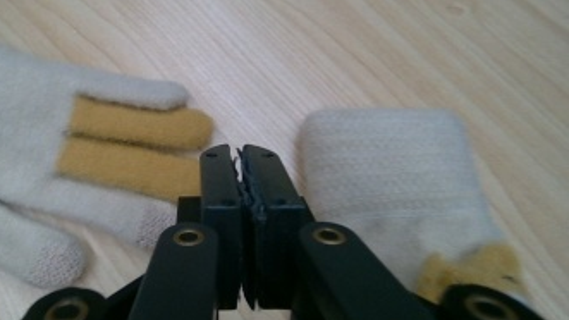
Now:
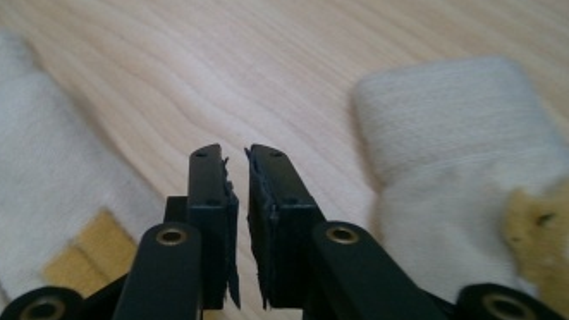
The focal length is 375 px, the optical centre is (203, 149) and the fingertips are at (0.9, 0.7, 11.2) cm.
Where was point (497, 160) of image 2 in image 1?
[424, 218]
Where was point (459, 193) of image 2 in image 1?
[383, 247]
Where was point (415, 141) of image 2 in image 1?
[350, 189]
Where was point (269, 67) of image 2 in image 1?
[224, 86]
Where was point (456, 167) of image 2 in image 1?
[385, 220]
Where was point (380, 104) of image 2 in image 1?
[325, 144]
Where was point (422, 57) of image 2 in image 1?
[375, 97]
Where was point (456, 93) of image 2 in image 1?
[397, 145]
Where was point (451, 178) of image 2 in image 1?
[378, 230]
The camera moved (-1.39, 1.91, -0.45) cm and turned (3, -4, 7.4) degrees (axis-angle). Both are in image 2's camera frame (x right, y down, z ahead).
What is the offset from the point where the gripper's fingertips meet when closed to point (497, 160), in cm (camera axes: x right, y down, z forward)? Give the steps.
Match in image 1: (424, 218)
Lens distortion: small
Without the rotation = (424, 218) rotated by (-3, 4, -7.4) degrees = (472, 210)
Parallax in y = 210 − 160 = 50 px
Pixels from centre = 210 − 149 = 61 px
Depth = (focal length × move down − pixels from centre × move ahead) ÷ parallax = (375 × 1.91 − 61 × (-0.45)) ÷ 50 = (716.25 − (-27.45)) ÷ 50 = 743.7 ÷ 50 = 14.9 cm
Right of the camera = (x − centre x) × depth ÷ focal length = (497 − 203) × 14.9 ÷ 375 = 11.7 cm
Down from the camera = (y − centre y) × depth ÷ focal length = (160 − 149) × 14.9 ÷ 375 = 0.4 cm
Offset = (right, down, depth) − fingertips = (11.7, 0.4, 14.9) − (0.9, 0.7, 11.2) = (10.8, -0.3, 3.7) cm
Would closing now pinch that exact spot? no
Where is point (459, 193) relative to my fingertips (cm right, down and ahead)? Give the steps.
Match in image 1: (383, 247)
Lens distortion: small
Without the rotation = (383, 247) rotated by (-3, 4, -7.4) degrees = (432, 245)
Parallax in y = 245 − 193 = 52 px
Pixels from centre = 245 − 149 = 96 px
Depth = (focal length × move down − pixels from centre × move ahead) ÷ parallax = (375 × 1.91 − 96 × (-0.45)) ÷ 52 = (716.25 − (-43.2)) ÷ 52 = 759.45 ÷ 52 = 14.6 cm
Right of the camera = (x − centre x) × depth ÷ focal length = (459 − 203) × 14.6 ÷ 375 = 10.0 cm
Down from the camera = (y − centre y) × depth ÷ focal length = (193 − 149) × 14.6 ÷ 375 = 1.7 cm
Offset = (right, down, depth) − fingertips = (10.0, 1.7, 14.6) − (0.9, 0.7, 11.2) = (9.1, 1.0, 3.4) cm
Would closing now pinch that exact spot? no
